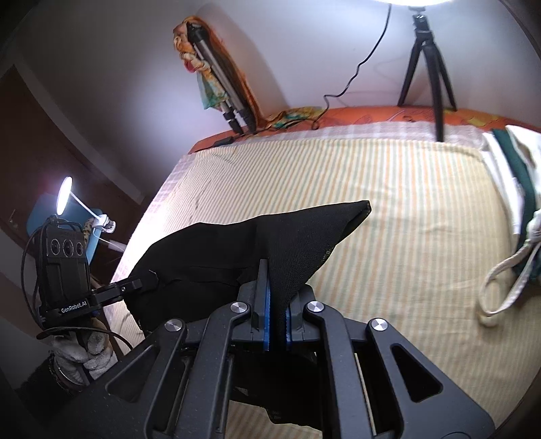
How far is pixel [197, 314] to pixel [188, 330] in mm? Tell me briefly. In the real scene, pixel [197, 314] and pixel [188, 330] are separated by 115 millimetres, point to point.
Report the depth difference of pixel [223, 120] with respect to pixel [341, 55]. [mm] Tell me briefly. How much farther pixel [223, 120] is than pixel [341, 55] from the camera: 269 millimetres.
Which lies at the greater depth: pixel [223, 111] or pixel [197, 314]? Tell me briefly. Between pixel [223, 111] and pixel [197, 314], the greater distance from the camera belongs to pixel [223, 111].
the camera and pixel [188, 330] more than 37 millimetres apart? yes
Tell me which of pixel [208, 219] and pixel [413, 158] sits nearer to the lens. Tell me briefly. Between pixel [208, 219] and pixel [413, 158], the one closer to the camera is pixel [413, 158].
Next, the distance between pixel [208, 219] and pixel [341, 55]. [mm] Tell me briefly. The straight-line distance between pixel [208, 219] and pixel [341, 55] is 408 millimetres.
